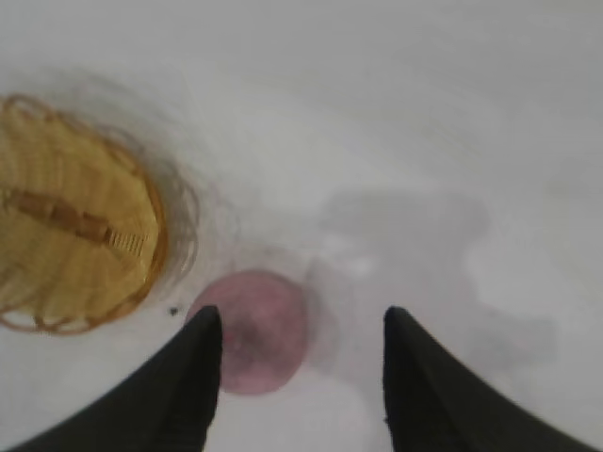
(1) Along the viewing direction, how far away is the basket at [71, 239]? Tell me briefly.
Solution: 28.2 cm or so.
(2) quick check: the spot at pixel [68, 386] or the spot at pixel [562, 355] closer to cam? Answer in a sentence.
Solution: Pretty sure it's the spot at pixel [562, 355].
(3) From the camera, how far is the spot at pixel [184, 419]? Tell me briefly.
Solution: 8.9 cm.
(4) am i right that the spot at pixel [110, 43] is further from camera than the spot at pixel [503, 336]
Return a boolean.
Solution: true
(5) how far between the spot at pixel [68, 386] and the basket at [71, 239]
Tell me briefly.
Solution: Somewhere around 9.2 cm.
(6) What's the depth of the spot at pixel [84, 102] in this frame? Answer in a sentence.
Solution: The camera is 30.0 cm from the spot at pixel [84, 102].
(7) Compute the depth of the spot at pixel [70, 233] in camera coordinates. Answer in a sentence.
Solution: The depth is 28.2 cm.
